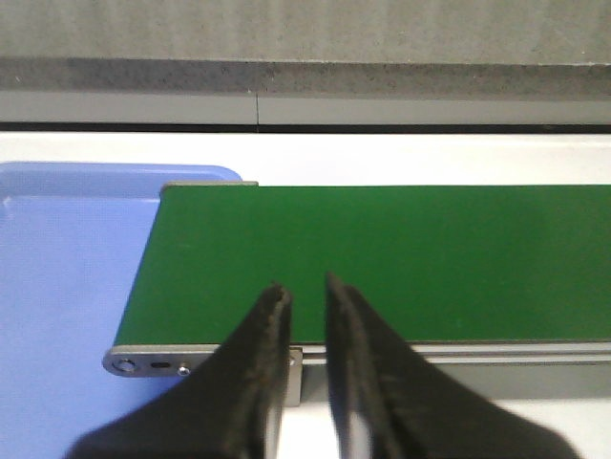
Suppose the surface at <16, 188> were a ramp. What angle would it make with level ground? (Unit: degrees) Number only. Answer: 74
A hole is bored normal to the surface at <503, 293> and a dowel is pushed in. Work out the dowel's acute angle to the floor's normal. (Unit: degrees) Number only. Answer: 1
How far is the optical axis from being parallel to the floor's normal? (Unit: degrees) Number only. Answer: 45
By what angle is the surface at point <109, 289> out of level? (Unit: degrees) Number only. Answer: 1
